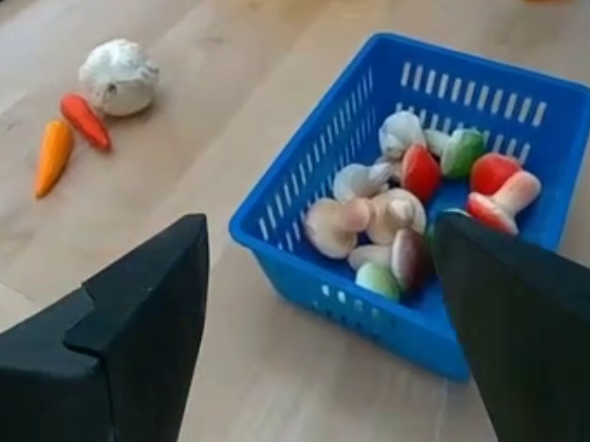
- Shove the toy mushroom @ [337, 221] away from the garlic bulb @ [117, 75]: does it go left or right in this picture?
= right
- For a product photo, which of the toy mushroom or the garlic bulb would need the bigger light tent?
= the garlic bulb
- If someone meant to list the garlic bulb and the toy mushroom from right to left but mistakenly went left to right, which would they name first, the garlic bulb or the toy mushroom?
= the garlic bulb
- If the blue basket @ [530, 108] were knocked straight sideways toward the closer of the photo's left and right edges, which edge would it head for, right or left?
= right
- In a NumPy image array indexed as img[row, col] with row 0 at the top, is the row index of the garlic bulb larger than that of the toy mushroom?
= no
